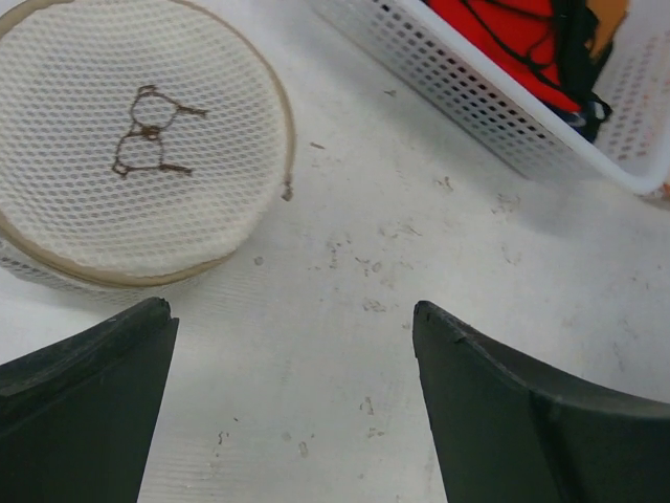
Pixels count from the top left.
Does the camera see point x=166, y=459 at a greater distance than the desk seen at x=493, y=272?
a. Yes
b. No
=> b. No
Is point x=282, y=236 at a shallower depth than point x=110, y=108?
a. No
b. Yes
=> a. No
Which is more close to camera, point x=432, y=277 or point x=197, y=144?
a. point x=197, y=144
b. point x=432, y=277
=> a. point x=197, y=144
What's the distance from my viewpoint to point x=178, y=112?
a. 33 cm
b. 23 cm
c. 16 cm
=> b. 23 cm
In three-dimensional space, how far apart are the desk seen at x=493, y=272 and point x=110, y=108?
a. 34 cm
b. 17 cm
=> a. 34 cm
So how far away from us is point x=322, y=398 in this picture?
a. 59 cm
b. 35 cm
=> b. 35 cm
